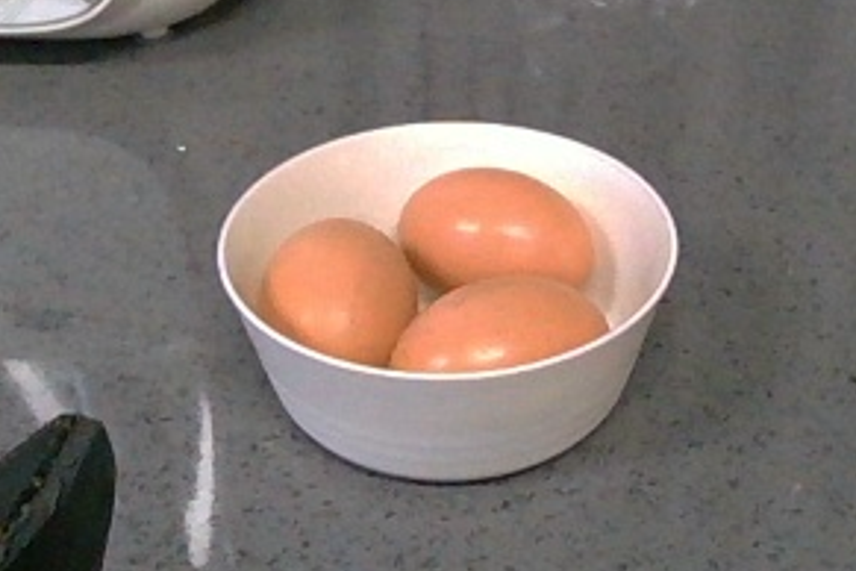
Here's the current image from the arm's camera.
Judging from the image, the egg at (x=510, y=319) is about 4.9 centimetres long.
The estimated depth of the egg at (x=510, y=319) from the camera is 27.9 centimetres.
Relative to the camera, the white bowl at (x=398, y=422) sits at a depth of 27.0 centimetres.
